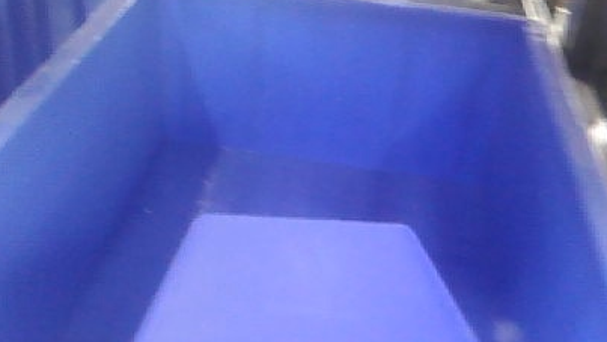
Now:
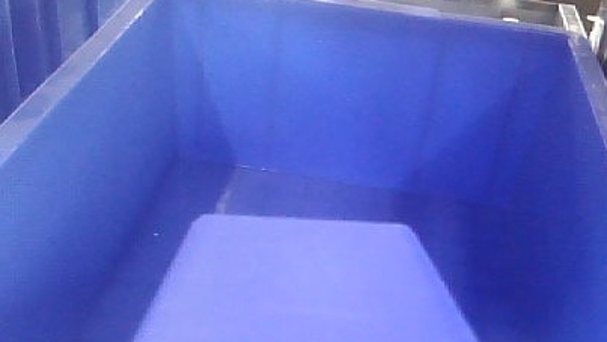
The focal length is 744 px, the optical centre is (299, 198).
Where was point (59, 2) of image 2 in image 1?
out of view
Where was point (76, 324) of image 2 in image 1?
[73, 290]
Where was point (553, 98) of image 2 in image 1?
[513, 81]
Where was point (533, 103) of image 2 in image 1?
[496, 86]
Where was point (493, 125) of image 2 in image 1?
[459, 108]
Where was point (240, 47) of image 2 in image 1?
[223, 36]
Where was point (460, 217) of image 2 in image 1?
[430, 194]
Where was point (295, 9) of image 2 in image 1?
[275, 0]
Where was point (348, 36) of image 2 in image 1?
[324, 25]
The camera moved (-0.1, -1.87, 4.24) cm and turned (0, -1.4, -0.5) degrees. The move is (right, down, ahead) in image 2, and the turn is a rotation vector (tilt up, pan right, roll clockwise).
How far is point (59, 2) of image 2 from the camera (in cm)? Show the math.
In image 1: out of view, so can't triangulate
Estimated depth ≈ 70.2 cm
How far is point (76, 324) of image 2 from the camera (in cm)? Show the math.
In image 1: (73, 290)
Lens distortion: small
Without the rotation = (73, 290) rotated by (0, 1.4, 0.5) degrees = (92, 287)
Shift in y = 287 − 324 = -37 px
Pixels from centre = 287 − 198 = 89 px
Depth = (focal length × move down − pixels from centre × move ahead) / shift = (744 × (-1.87) − 89 × 4.24) / (-37) = (-1391.28 − 377.36) / (-37) = -1768.64 / (-37) = 47.8 cm
